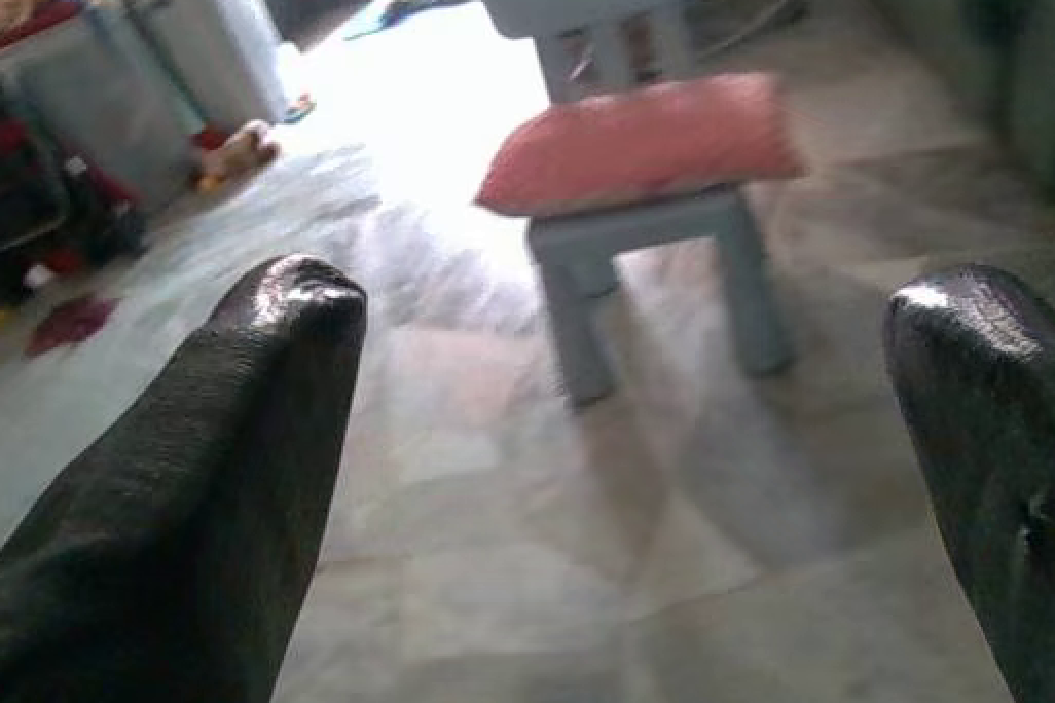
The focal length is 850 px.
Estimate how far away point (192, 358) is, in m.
0.082
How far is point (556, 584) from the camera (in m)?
1.019
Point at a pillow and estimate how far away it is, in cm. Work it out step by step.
Position in the image: (667, 140)
Edge pixels: (491, 169), (787, 120)
Span in pixels = sqrt((787 - 491)^2 + (169 - 120)^2) = 300 px
True span: about 39.6 cm
Depth = focal length * true span / span in pixels = 850 * 39.6 / 300 = 112.2 cm
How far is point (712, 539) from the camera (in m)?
1.006
